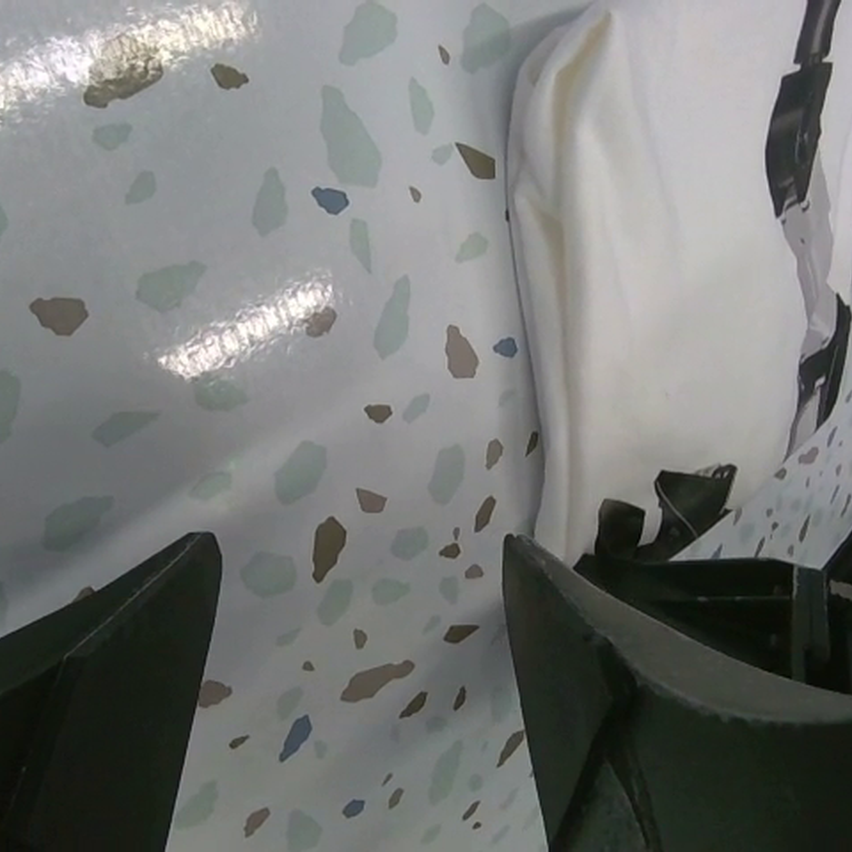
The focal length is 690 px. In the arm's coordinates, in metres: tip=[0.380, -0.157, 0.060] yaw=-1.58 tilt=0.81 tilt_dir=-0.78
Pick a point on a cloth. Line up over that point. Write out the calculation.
Cloth: at (662, 300)
Spot straight below the gripper: (252, 477)
Gap right in the picture ≈ 0.144 m
Gap up in the picture ≈ 0.041 m
Picture right, in the arm's axes = (cos(yaw), sin(yaw)) = (cos(-1.58), sin(-1.58)) = (-0.009, -1.000)
Picture up, in the arm's axes = (-sin(yaw), cos(yaw)) = (1.000, -0.009)
Move = gap right × picture right + gap up × picture up = 0.144 × (-0.009, -1.000) + 0.041 × (1.000, -0.009) = (0.040, -0.144) m
Target = tip + move = (0.380, -0.157) + (0.040, -0.144) = (0.420, -0.301) m
Length of the move = √(0.040² + (-0.144)²) = 0.149 m
Lined up before the move (within 0.02 m)? 0.149 ≥ 0.02, so no
